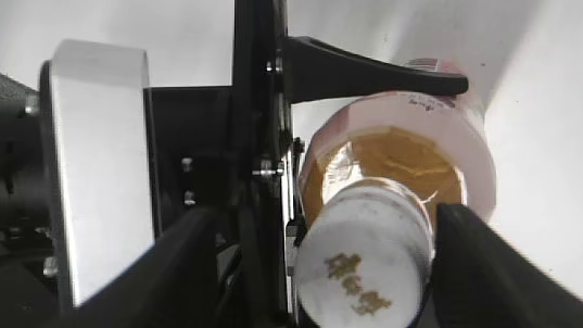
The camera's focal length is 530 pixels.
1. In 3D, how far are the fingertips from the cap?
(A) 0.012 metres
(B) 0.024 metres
(A) 0.012 metres
